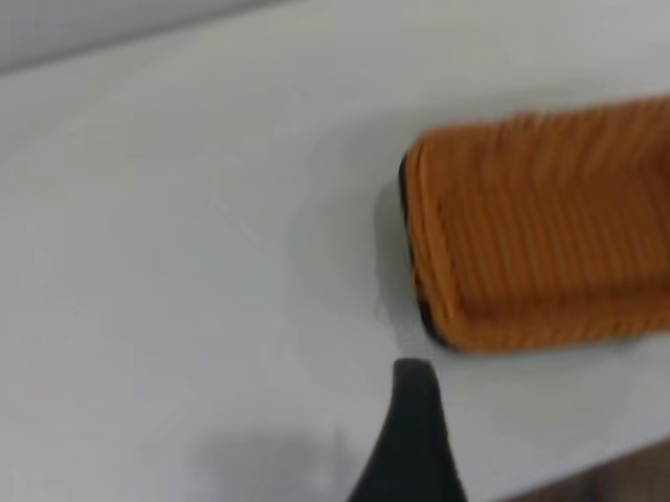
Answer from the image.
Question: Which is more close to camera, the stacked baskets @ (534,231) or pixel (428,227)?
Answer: pixel (428,227)

